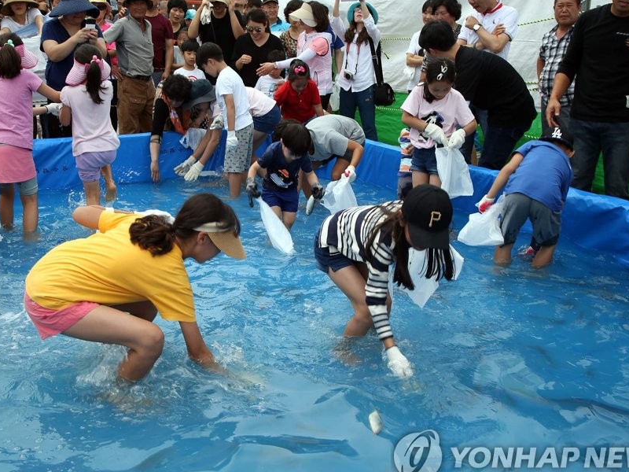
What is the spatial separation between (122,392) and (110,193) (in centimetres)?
354

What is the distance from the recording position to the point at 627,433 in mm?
3194

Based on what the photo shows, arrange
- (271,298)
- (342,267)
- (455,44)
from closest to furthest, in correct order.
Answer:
(342,267) < (271,298) < (455,44)

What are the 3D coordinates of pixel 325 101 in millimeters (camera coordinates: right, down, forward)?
(125, -1607, 8211)

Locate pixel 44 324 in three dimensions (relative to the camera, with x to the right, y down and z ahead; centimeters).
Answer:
(-124, 41, 308)

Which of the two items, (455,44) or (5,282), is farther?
(455,44)

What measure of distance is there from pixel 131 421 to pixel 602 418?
7.26ft

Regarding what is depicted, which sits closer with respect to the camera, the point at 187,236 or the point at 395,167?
the point at 187,236

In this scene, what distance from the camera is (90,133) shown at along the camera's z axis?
19.1 feet

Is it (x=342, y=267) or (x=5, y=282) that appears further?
(x=5, y=282)

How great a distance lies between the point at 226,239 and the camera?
3064 mm

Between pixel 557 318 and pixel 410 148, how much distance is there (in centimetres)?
208

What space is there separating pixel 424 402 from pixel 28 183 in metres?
3.73

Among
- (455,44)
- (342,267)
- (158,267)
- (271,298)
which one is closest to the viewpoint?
(158,267)

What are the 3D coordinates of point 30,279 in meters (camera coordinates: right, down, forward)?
(-1.31, 0.20, 3.10)

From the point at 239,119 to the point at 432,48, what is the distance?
207 cm

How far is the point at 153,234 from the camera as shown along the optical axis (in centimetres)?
299

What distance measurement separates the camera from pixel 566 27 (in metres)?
6.34

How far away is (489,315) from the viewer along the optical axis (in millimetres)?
4428

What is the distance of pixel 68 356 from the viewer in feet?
12.1

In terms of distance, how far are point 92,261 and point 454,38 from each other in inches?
144

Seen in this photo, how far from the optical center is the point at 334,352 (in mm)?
3830

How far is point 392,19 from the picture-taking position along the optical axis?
9.46 metres
